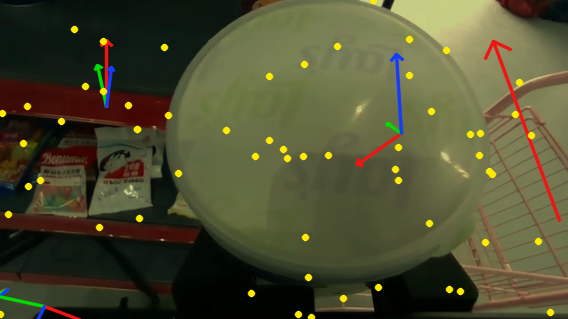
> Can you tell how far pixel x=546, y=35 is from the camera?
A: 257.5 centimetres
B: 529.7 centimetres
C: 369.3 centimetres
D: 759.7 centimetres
A: 257.5 centimetres
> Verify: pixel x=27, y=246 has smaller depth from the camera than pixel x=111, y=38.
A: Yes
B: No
B: No
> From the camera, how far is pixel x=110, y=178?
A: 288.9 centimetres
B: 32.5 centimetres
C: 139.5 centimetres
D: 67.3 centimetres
D: 67.3 centimetres
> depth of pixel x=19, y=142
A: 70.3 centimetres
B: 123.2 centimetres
A: 70.3 centimetres
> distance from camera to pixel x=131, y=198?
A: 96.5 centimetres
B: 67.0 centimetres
B: 67.0 centimetres
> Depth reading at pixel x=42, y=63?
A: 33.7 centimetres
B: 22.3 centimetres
A: 33.7 centimetres
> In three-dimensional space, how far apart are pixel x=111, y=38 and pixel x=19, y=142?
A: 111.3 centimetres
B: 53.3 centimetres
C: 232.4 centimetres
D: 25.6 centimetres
B: 53.3 centimetres
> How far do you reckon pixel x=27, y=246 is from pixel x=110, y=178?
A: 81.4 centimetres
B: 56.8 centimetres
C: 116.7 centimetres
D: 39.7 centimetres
B: 56.8 centimetres
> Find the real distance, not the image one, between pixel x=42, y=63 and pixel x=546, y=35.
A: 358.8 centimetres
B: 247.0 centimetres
A: 358.8 centimetres
